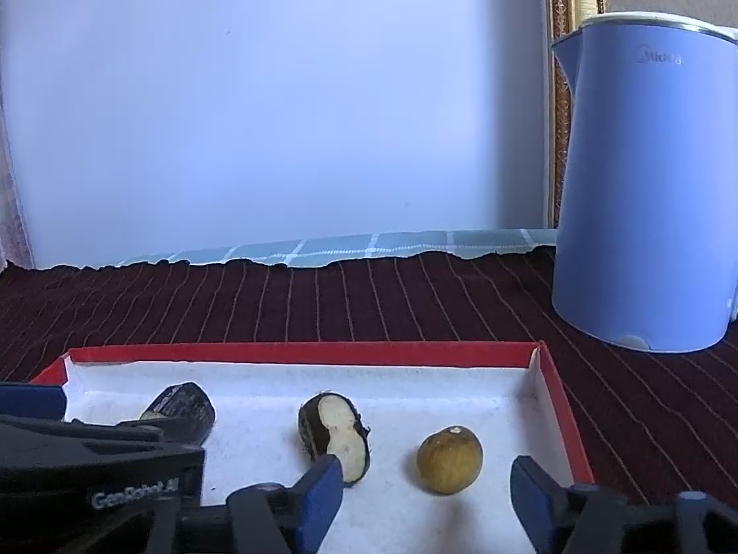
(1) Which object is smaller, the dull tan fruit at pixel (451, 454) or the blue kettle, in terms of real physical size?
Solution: the dull tan fruit
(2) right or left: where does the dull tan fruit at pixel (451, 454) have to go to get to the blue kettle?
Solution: right
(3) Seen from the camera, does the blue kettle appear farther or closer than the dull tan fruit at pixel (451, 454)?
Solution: farther
